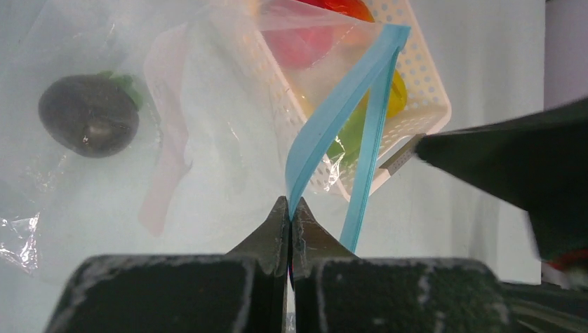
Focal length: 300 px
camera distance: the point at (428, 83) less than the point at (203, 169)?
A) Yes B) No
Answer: B)
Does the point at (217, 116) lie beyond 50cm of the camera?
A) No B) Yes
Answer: A)
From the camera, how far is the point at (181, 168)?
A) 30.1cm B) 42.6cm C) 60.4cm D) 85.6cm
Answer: A)
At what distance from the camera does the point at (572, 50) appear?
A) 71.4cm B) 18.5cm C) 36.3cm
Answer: A)
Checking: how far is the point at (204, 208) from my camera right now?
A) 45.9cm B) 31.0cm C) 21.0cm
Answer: B)
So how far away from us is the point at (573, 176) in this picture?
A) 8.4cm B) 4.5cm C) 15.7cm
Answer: C)
